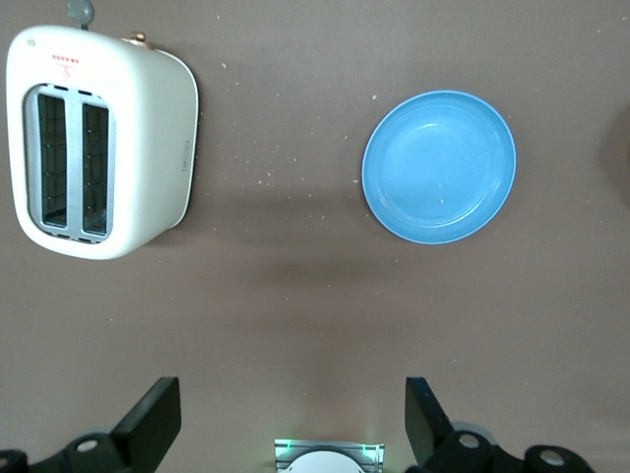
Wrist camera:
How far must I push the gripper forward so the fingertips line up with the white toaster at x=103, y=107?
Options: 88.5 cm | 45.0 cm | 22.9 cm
22.9 cm
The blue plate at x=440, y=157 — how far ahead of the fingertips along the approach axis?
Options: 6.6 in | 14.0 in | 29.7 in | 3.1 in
14.0 in
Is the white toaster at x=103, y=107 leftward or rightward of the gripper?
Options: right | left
left
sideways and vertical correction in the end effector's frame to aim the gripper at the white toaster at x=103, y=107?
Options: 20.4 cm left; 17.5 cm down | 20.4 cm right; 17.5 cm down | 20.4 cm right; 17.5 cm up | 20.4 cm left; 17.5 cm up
20.4 cm left; 17.5 cm up
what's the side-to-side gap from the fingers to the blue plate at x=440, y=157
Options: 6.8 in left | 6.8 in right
6.8 in right
